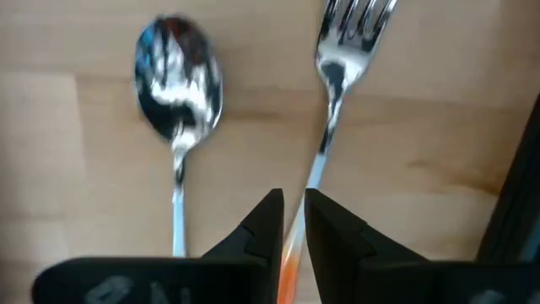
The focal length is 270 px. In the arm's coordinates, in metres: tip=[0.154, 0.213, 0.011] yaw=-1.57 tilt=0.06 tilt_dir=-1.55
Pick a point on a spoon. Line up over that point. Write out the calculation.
Spoon: at (180, 80)
Going straight down, the gripper lands at: (289, 175)
Offset right in the picture: about -0.043 m
Offset up in the picture: about 0.045 m
Picture right, in the arm's axes = (cos(yaw), sin(yaw)) = (cos(-1.57), sin(-1.57)) = (0.001, -1.000)
Picture up, in the arm's axes = (-sin(yaw), cos(yaw)) = (1.000, 0.001)
Move = offset right * picture right + offset up * picture up = -0.043 * (0.001, -1.000) + 0.045 * (1.000, 0.001) = (0.045, 0.043) m
New position = tip + move = (0.154, 0.213) + (0.045, 0.043) = (0.199, 0.256) m
Distance to move = sqrt(0.045^2 + 0.043^2) = 0.062 m
Lined up already (within 0.02 m)? 0.062 >= 0.02, so no
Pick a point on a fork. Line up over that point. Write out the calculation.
Fork: at (332, 93)
Going straight down, the gripper lands at: (289, 175)
Offset right in the picture: about 0.018 m
Offset up in the picture: about 0.038 m
Picture right, in the arm's axes = (cos(yaw), sin(yaw)) = (cos(-1.57), sin(-1.57)) = (0.001, -1.000)
Picture up, in the arm's axes = (-sin(yaw), cos(yaw)) = (1.000, 0.001)
Move = offset right * picture right + offset up * picture up = 0.018 * (0.001, -1.000) + 0.038 * (1.000, 0.001) = (0.038, -0.018) m
New position = tip + move = (0.154, 0.213) + (0.038, -0.018) = (0.192, 0.195) m
Distance to move = sqrt(0.038^2 + (-0.018)^2) = 0.042 m
Lined up already (within 0.02 m)? 0.042 >= 0.02, so no
